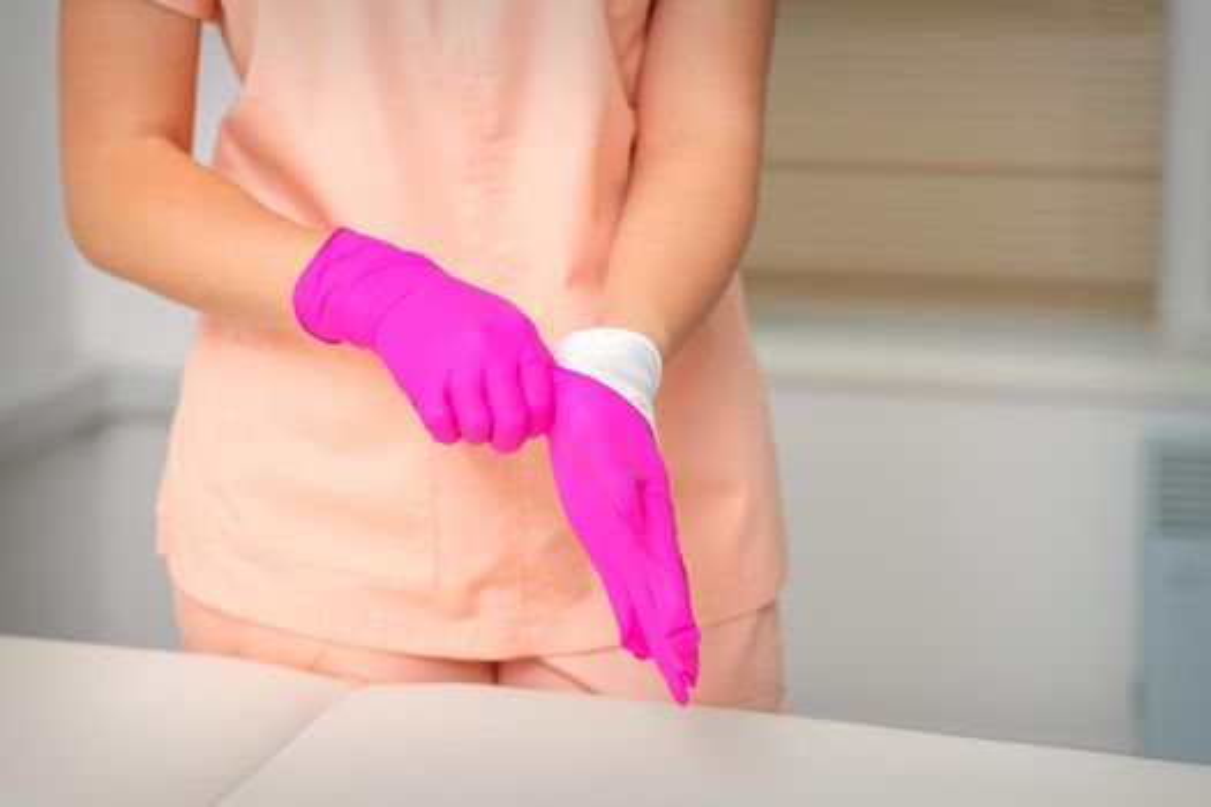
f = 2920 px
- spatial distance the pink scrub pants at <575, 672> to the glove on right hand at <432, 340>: 1 foot
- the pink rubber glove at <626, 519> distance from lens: 5 feet
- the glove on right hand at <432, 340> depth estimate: 5 feet
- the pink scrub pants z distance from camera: 6 feet
